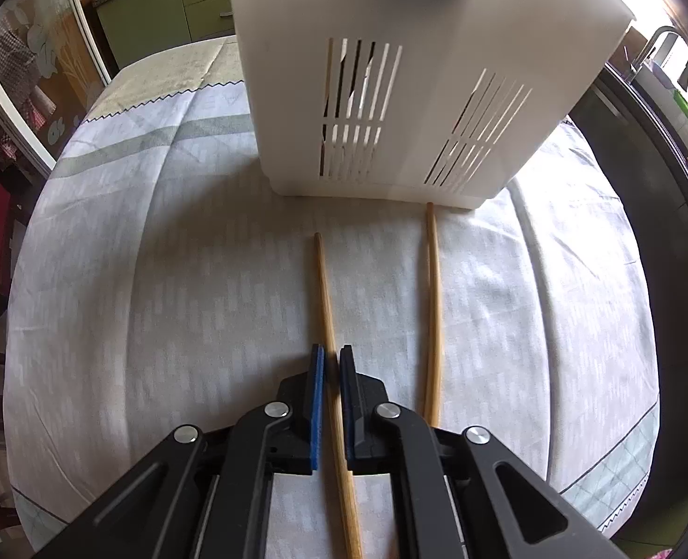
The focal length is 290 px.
Question: From the camera, how far is the spot at (347, 51)? (Unit: mm) Just the number.
Answer: 71

Question: I'd like the distance from the camera to the spot at (541, 303). (Unit: mm) Just the number.
Answer: 151

Question: Can you measure the spot at (290, 336) to the spot at (124, 110)? (Unit: mm) Just the number.
Answer: 262

Question: Pick the farther one: the spot at (290, 336) or the spot at (124, 110).
Answer: spot at (124, 110)

Question: Quick check: how far is the spot at (499, 182) from the spot at (157, 145)? (Unit: mm) Just the number.
Answer: 228

Question: Checking: how far is the spot at (499, 182) from my camera right now? (Unit: mm) Just the number.
Answer: 135

